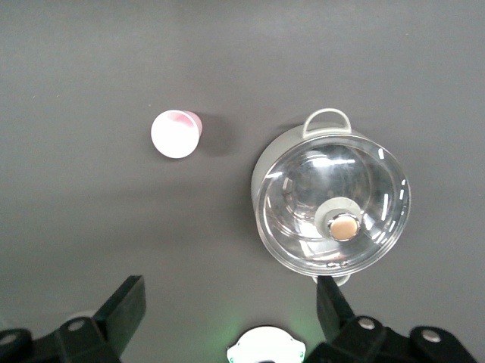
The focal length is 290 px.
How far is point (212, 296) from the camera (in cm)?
66.6
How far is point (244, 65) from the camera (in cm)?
51.3
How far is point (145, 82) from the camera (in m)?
0.520
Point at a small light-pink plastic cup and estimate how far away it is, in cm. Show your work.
Pixel: (176, 128)
Endpoints: (151, 131), (200, 136)
Apparent span = √((200 − 151)² + (136 − 131)²) = 49 px
Actual span ≈ 7.7 cm
Distance from the camera = focal length × actual span / apparent span = 290 × 7.7 / 49 = 45.6 cm
